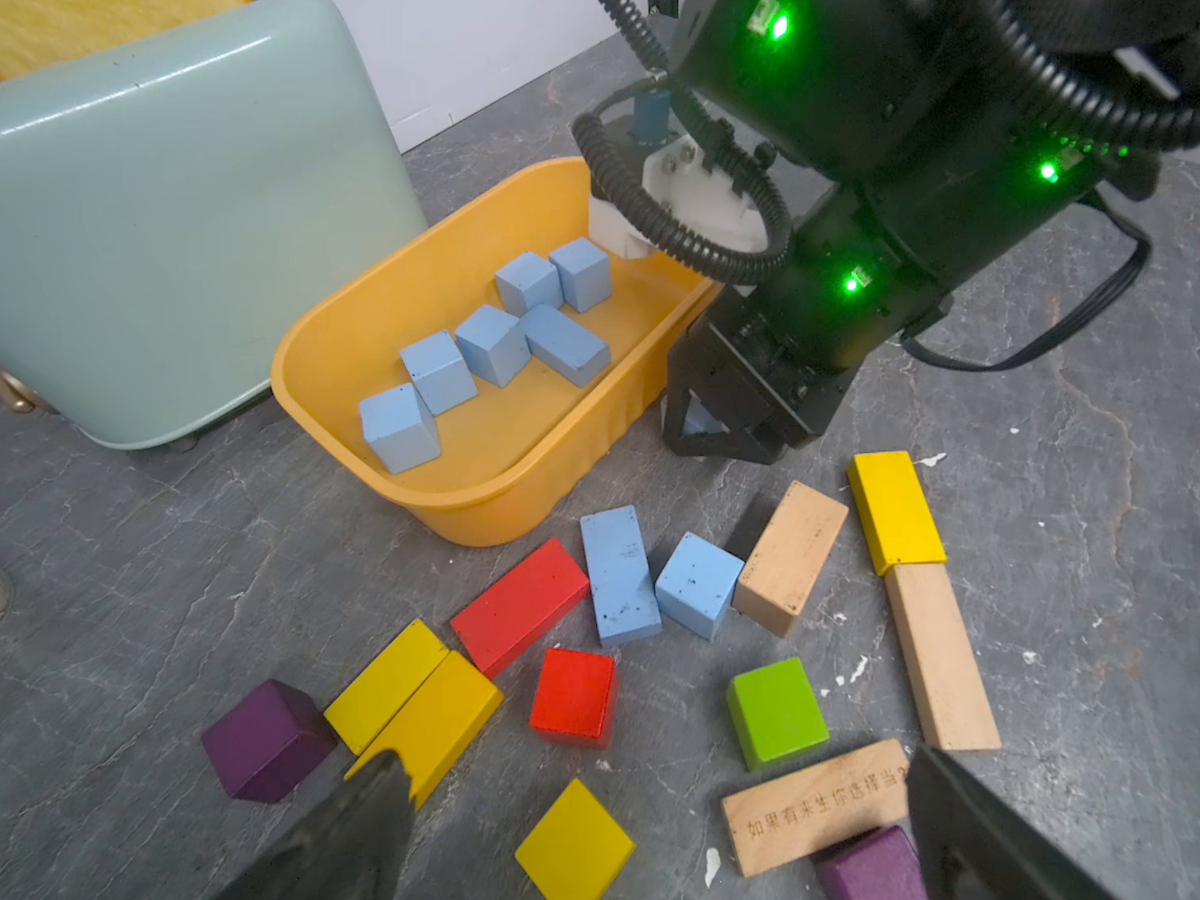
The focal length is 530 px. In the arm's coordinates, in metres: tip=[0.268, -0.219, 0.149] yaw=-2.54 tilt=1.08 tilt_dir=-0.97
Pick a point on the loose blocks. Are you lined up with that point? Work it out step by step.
Loose blocks: at (571, 694)
Spot straight below the gripper: (663, 816)
Gap right in the image ~ -0.036 m
Gap up in the image ~ 0.037 m
Image right, in the arm's axes = (cos(yaw), sin(yaw)) = (cos(-2.54), sin(-2.54)) = (-0.824, -0.566)
Image up, in the arm's axes = (-sin(yaw), cos(yaw)) = (0.566, -0.824)
Move = gap right * image right + gap up * image up = -0.036 * (-0.824, -0.566) + 0.037 * (0.566, -0.824) = (0.051, -0.010) m
Target = tip + move = (0.268, -0.219) + (0.051, -0.010) = (0.319, -0.229) m
Distance to move = sqrt(0.051**2 + (-0.010)**2) = 0.052 m
Lined up (within 0.02 m)? 0.052 >= 0.02, so no
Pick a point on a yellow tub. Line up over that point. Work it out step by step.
Yellow tub: at (475, 508)
Spot straight below the gripper: (663, 816)
Gap right in the image ~ -0.080 m
Gap up in the image ~ 0.104 m
Image right, in the arm's axes = (cos(yaw), sin(yaw)) = (cos(-2.54), sin(-2.54)) = (-0.824, -0.566)
Image up, in the arm's axes = (-sin(yaw), cos(yaw)) = (0.566, -0.824)
Move = gap right * image right + gap up * image up = -0.080 * (-0.824, -0.566) + 0.104 * (0.566, -0.824) = (0.125, -0.040) m
Target = tip + move = (0.268, -0.219) + (0.125, -0.040) = (0.393, -0.259) m
Distance to move = sqrt(0.125**2 + (-0.040)**2) = 0.131 m
Lined up before moving (within 0.02 m)? 0.131 >= 0.02, so no
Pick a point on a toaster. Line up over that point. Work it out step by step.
Toaster: at (146, 225)
Spot straight below the gripper: (663, 816)
Gap right in the image ~ -0.235 m
Gap up in the image ~ 0.211 m
Image right, in the arm's axes = (cos(yaw), sin(yaw)) = (cos(-2.54), sin(-2.54)) = (-0.824, -0.566)
Image up, in the arm's axes = (-sin(yaw), cos(yaw)) = (0.566, -0.824)
Move = gap right * image right + gap up * image up = -0.235 * (-0.824, -0.566) + 0.211 * (0.566, -0.824) = (0.313, -0.041) m
Target = tip + move = (0.268, -0.219) + (0.313, -0.041) = (0.581, -0.260) m
Distance to move = sqrt(0.313**2 + (-0.041)**2) = 0.316 m
Lined up before moving (within 0.02 m)? 0.316 >= 0.02, so no
